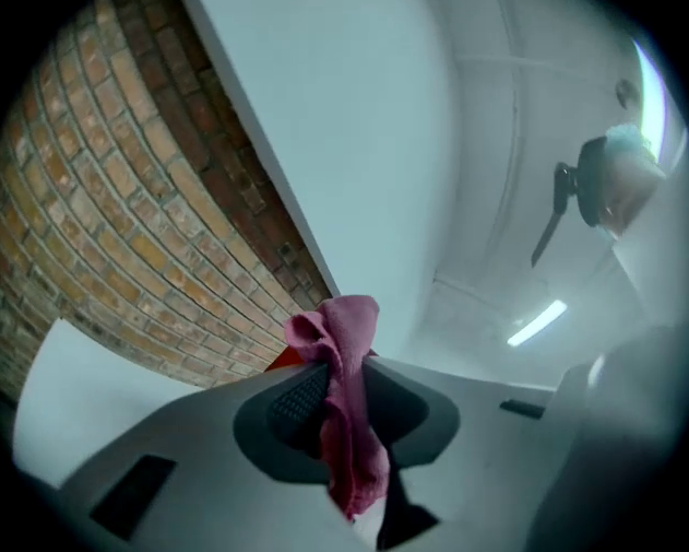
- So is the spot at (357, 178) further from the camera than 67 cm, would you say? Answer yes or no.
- No.
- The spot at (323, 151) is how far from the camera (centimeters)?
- I'd estimate 34.0 cm.
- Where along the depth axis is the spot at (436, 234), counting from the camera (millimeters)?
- Roughly 1373 mm from the viewpoint.
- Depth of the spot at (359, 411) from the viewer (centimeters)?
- Roughly 7.7 cm.
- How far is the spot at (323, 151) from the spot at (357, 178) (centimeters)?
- It's about 14.3 cm.
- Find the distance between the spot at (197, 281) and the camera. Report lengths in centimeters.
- 36.0 cm, roughly.
